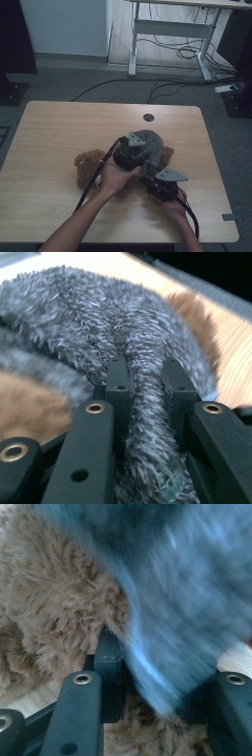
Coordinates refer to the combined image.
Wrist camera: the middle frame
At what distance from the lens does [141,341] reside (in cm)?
11.6

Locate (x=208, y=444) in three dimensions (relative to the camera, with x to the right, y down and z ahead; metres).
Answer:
(0.024, 0.019, 0.065)

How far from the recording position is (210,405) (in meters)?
0.078

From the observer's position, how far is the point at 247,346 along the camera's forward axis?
0.339 meters

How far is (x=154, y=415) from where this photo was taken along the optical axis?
88mm

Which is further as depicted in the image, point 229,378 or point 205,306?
point 205,306

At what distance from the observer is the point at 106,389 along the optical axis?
0.085m

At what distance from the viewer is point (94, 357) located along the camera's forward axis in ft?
0.418

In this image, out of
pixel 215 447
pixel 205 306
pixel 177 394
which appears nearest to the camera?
pixel 215 447

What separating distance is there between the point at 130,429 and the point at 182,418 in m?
0.020

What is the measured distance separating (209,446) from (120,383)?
0.129 feet

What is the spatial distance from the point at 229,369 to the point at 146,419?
26.2 cm

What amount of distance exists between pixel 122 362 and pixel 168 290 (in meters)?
0.350

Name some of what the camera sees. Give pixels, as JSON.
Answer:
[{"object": "grey fuzzy fabric garment", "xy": [78, 319]}]

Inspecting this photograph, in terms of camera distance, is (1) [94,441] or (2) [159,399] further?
(2) [159,399]

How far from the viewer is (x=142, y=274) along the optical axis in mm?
434

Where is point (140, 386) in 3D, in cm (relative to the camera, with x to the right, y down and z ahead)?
(0.6, 0.4, 9.6)

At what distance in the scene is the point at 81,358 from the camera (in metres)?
0.128
